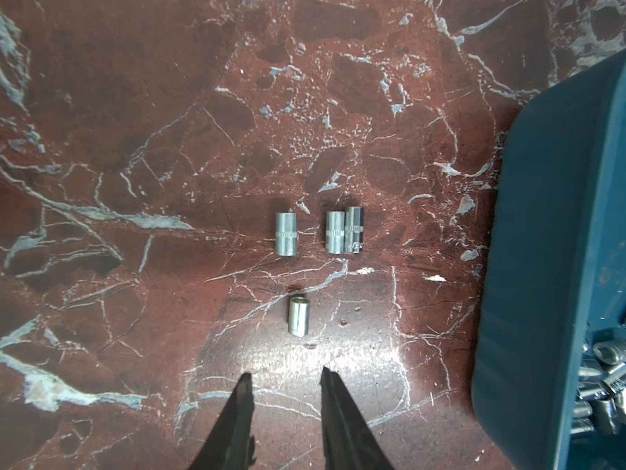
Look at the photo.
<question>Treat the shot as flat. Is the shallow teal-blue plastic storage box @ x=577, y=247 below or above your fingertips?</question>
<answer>above</answer>
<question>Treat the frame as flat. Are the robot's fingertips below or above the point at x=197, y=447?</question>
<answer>above</answer>
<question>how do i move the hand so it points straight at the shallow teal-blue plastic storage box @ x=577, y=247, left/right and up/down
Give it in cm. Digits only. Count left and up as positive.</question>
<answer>(-12.5, 3.2)</answer>
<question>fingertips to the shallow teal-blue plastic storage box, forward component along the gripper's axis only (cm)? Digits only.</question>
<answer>3.7</answer>
